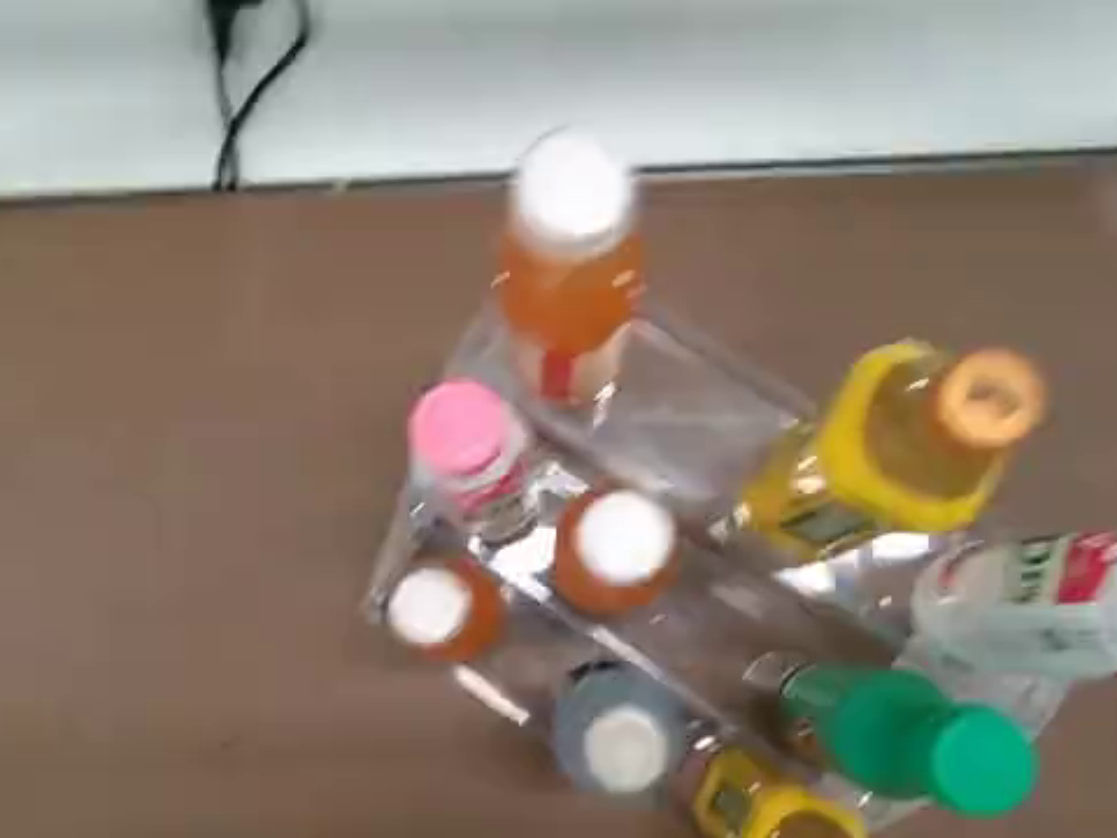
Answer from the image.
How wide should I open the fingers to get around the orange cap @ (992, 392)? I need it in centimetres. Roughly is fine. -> Just about 3 cm.
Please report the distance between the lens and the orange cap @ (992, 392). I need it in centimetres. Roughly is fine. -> About 27 cm.
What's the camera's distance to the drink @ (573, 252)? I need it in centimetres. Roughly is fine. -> That's 30 cm.
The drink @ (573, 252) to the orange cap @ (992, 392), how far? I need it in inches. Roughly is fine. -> Approximately 5 in.
